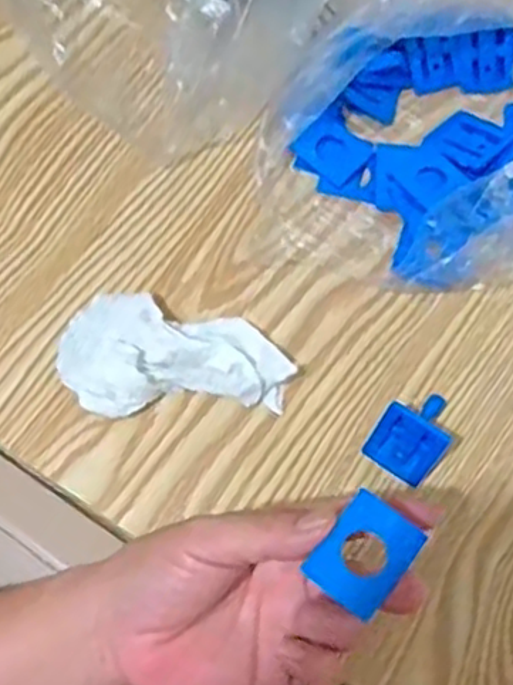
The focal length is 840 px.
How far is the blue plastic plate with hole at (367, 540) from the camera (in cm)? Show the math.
Edge pixels: (401, 510), (334, 604)
Actual span ≈ 4.4 cm
Apparent span = √((401 - 334)² + (604 - 510)²) = 115 px
Distance from the camera = focal length · actual span / apparent span = 840 · 4.4 / 115 = 32.1 cm
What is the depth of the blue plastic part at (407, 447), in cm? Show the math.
Edge pixels: (438, 394), (386, 473)
Actual span ≈ 4.8 cm
Apparent span = √((438 - 386)² + (473 - 394)²) = 95 px
Distance from the camera = focal length · actual span / apparent span = 840 · 4.8 / 95 = 42.4 cm
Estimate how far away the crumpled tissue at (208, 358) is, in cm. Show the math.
Edge pixels: (55, 369), (296, 364)
Actual span ≈ 12.8 cm
Apparent span = √((296 - 55)² + (369 - 364)²) = 241 px
Distance from the camera = focal length · actual span / apparent span = 840 · 12.8 / 241 = 44.6 cm
